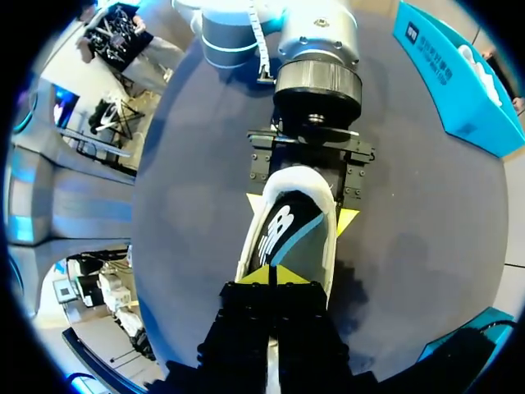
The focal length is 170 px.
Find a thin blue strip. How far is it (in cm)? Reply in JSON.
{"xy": [316, 221], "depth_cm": 11.3}
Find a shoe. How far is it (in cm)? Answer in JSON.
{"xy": [292, 233], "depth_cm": 11.2}
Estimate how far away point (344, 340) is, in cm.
18.4
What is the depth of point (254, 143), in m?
0.173
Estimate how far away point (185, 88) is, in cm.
30.4
